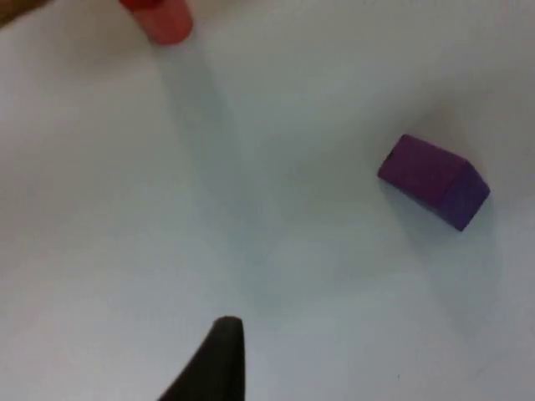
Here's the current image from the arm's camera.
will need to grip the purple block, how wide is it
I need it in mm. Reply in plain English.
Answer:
The width of the purple block is 28 millimeters.
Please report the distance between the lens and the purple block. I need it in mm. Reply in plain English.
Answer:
Along the camera's viewing axis, the purple block is 248 millimeters out.
